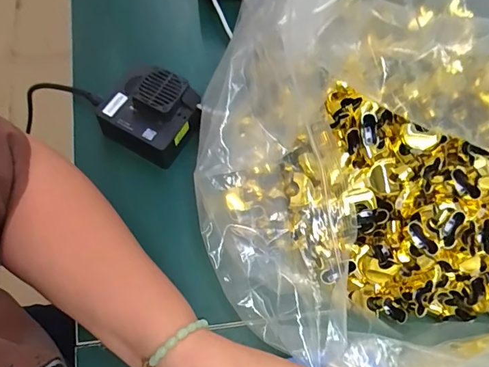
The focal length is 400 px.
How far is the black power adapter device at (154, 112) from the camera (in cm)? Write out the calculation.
Edge pixels: (99, 102), (181, 149)
Real span ≈ 8.8 cm
Span in pixels = √((181 − 99)² + (149 − 102)²) = 95 px
Depth = focal length × real span / span in pixels = 400 × 8.8 / 95 = 37.1 cm
